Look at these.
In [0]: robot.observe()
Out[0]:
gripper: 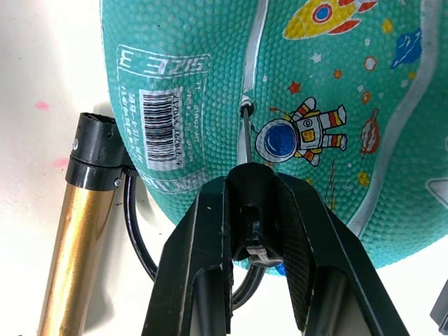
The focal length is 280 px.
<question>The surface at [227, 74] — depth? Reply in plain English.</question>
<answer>It's roughly 0.111m from the lens.</answer>
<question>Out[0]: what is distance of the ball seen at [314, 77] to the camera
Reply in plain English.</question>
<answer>0.110m from the camera.</answer>
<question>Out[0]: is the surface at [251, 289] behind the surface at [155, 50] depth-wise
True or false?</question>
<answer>true</answer>
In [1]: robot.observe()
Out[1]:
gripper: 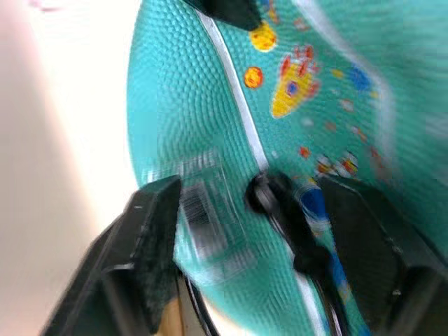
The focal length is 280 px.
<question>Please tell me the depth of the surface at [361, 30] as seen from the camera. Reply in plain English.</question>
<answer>I'd estimate 0.071m.</answer>
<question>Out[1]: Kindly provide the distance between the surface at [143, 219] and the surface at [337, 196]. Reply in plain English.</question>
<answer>0.063m</answer>
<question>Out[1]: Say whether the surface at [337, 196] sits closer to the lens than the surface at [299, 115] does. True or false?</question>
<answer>true</answer>
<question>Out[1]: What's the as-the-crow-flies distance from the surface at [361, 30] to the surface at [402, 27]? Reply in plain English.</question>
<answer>About 0.010m apart.</answer>
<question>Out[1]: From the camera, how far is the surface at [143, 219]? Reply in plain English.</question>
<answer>It's about 0.069m away.</answer>
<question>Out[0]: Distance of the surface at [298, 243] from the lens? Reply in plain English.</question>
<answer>0.068m or so.</answer>
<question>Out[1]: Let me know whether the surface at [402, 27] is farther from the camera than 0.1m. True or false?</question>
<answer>false</answer>
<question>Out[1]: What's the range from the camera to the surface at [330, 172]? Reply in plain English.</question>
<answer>It's 0.111m away.</answer>
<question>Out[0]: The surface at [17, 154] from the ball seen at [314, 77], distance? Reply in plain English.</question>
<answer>I'd say 0.172m.</answer>
